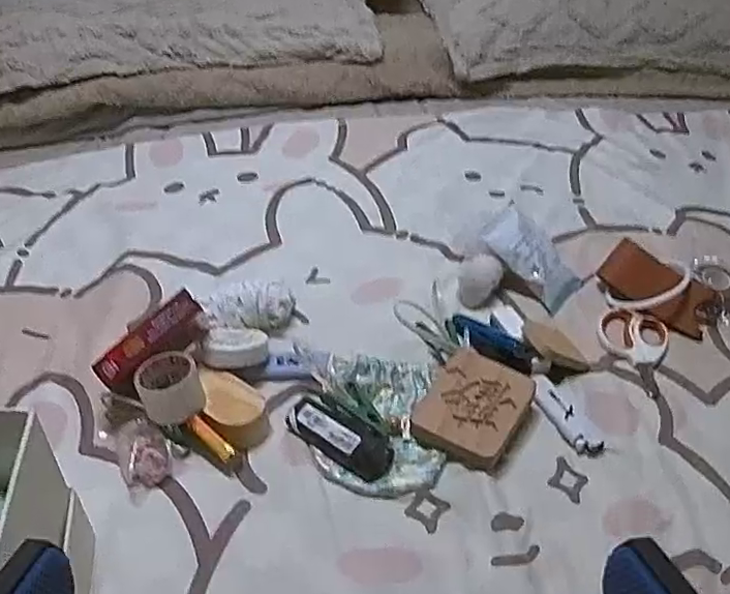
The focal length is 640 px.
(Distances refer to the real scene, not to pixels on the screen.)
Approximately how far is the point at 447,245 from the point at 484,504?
282 millimetres

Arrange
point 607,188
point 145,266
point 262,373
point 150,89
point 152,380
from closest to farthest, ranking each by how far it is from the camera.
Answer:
point 152,380 → point 262,373 → point 145,266 → point 607,188 → point 150,89

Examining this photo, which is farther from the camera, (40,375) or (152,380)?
(40,375)

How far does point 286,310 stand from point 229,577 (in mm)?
228

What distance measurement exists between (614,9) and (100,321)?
0.888m

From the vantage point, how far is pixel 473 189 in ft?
2.251

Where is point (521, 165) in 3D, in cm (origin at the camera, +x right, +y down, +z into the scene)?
(18.5, -15.8, 72.9)

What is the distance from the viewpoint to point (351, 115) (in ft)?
2.897

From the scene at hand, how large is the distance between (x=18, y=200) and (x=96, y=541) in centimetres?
51.7

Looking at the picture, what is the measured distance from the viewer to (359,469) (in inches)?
15.25

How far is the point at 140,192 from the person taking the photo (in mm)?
704

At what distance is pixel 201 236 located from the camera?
0.627 m

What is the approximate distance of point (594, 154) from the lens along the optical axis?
74.8 cm

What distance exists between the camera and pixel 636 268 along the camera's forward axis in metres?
0.526

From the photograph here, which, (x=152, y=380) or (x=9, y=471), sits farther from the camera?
(x=152, y=380)

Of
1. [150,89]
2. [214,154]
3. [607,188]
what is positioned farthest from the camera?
[150,89]

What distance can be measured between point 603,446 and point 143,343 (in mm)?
326

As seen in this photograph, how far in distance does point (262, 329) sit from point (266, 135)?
37.8 centimetres

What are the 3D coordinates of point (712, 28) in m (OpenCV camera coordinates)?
(0.598, -0.475, 0.909)

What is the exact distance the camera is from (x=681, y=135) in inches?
31.89

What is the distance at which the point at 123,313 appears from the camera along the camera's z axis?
541 mm

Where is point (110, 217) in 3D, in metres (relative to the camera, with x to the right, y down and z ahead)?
(-0.282, -0.093, 0.666)

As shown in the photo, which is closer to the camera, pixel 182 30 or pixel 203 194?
pixel 203 194
